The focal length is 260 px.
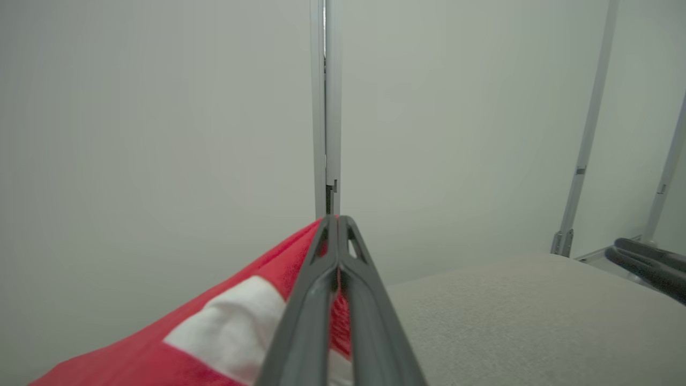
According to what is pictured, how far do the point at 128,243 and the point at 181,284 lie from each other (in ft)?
0.483

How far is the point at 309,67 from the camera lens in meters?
0.594

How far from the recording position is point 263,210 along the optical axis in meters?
0.646

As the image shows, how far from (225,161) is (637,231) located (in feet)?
6.254

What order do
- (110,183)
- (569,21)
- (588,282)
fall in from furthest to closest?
(569,21) → (110,183) → (588,282)

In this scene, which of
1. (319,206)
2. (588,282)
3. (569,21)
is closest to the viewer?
(588,282)

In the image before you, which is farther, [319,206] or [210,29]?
[319,206]

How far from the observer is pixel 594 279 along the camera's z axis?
48.7 cm

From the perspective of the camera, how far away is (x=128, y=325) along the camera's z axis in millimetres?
603

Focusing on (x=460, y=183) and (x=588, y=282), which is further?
(x=460, y=183)

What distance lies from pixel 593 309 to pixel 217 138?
753mm

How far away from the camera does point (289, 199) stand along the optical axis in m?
0.661

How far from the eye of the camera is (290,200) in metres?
0.664

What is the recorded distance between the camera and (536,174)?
3.088 feet

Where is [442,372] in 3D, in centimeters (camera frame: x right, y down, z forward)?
(11.0, 18.6, 28.7)

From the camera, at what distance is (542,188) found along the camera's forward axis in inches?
38.27

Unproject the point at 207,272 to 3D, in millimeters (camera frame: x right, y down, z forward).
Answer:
(-329, 163, 637)

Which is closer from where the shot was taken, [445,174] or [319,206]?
[319,206]

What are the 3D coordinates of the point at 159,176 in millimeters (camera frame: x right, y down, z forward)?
(-386, -60, 547)

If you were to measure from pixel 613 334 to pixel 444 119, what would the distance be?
23.30 inches

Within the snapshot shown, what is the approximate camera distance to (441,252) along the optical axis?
89.1cm

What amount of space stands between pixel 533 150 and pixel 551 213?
1.030 ft
